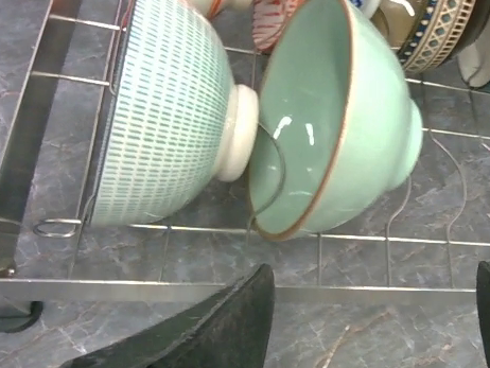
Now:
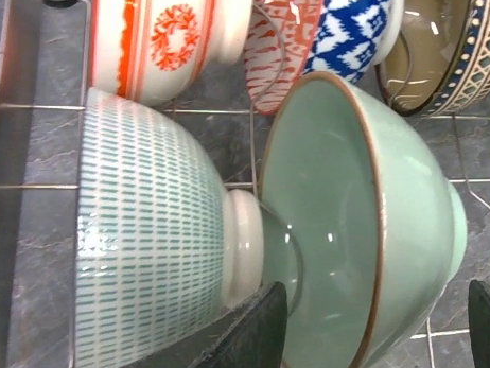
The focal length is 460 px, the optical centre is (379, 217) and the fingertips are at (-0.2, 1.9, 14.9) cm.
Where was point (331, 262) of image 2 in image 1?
[309, 161]
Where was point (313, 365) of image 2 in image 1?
[275, 221]
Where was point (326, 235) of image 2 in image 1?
[308, 139]
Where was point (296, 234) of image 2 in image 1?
[280, 141]
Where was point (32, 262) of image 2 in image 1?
[48, 156]
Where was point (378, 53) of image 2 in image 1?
[363, 6]
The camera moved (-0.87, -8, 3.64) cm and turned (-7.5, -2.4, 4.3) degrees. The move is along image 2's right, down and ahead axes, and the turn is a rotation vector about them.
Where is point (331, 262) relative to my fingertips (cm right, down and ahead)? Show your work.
Match in image 1: (309, 161)
Lens distortion: small
With the camera's turn undone = (309, 161) rotated by (7.5, 2.4, -4.3) degrees = (321, 104)
Disparity in y = 104 - 262 = -158 px
Pixels from centre = 104 - 217 = -113 px
Depth = (focal length * move down - pixels from centre * move ahead) / disparity = (460 * (-8) - (-113) * 3.64) / (-158) = (-3680 - (-411.32)) / (-158) = -3268.68 / (-158) = 20.7 cm
Right of the camera = (x - centre x) * depth / focal length = (331 - 379) * 20.7 / 460 = -2.2 cm
Down from the camera = (y - centre y) * depth / focal length = (262 - 217) * 20.7 / 460 = 2.0 cm
Offset = (right, down, depth) - fingertips = (-2.2, 2.0, 20.7) - (-0.2, 1.9, 14.9) = (-2.0, 0.1, 5.8) cm
Would closing now pinch that exact spot? no
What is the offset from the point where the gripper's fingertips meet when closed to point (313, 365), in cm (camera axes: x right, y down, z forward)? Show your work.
Match in image 1: (275, 221)
Lens distortion: small
With the camera's turn undone = (275, 221) rotated by (7.5, 2.4, -4.3) degrees = (293, 168)
Disparity in y = 168 - 365 = -197 px
Pixels from centre = 168 - 217 = -49 px
Depth = (focal length * move down - pixels from centre * move ahead) / disparity = (460 * (-8) - (-49) * 3.64) / (-197) = (-3680 - (-178.36)) / (-197) = -3501.64 / (-197) = 17.8 cm
Right of the camera = (x - centre x) * depth / focal length = (313 - 379) * 17.8 / 460 = -2.6 cm
Down from the camera = (y - centre y) * depth / focal length = (365 - 217) * 17.8 / 460 = 5.7 cm
Offset = (right, down, depth) - fingertips = (-2.6, 5.7, 17.8) - (-0.2, 1.9, 14.9) = (-2.4, 3.8, 2.9) cm
Would closing now pinch that exact spot? no
